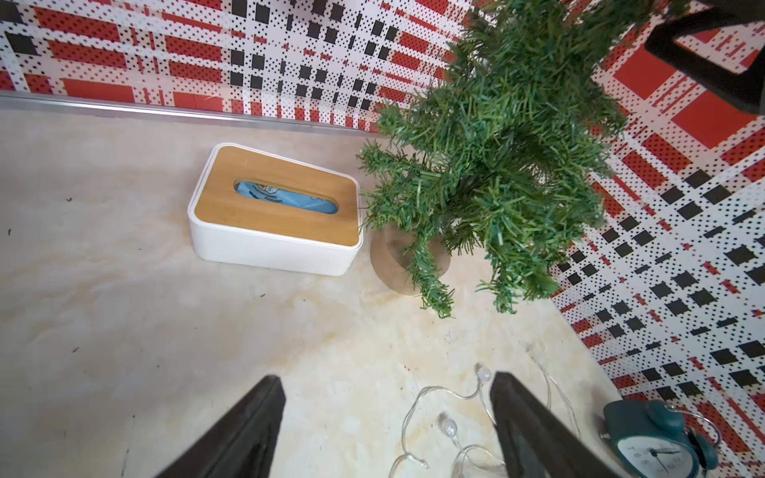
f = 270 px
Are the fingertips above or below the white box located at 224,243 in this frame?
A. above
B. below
B

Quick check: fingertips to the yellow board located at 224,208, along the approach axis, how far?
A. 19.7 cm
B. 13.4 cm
A

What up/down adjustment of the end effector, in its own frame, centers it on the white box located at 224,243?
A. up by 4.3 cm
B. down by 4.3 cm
B

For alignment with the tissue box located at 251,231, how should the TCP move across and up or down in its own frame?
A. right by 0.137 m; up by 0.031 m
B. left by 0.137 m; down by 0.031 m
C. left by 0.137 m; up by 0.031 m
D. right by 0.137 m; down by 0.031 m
B

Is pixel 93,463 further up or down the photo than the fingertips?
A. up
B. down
B

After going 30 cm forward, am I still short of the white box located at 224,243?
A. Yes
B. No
B

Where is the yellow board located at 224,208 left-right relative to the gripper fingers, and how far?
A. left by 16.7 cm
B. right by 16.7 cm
A

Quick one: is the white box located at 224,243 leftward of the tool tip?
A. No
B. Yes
B

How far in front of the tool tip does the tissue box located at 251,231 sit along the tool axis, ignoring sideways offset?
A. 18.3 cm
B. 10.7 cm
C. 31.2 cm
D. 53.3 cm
A

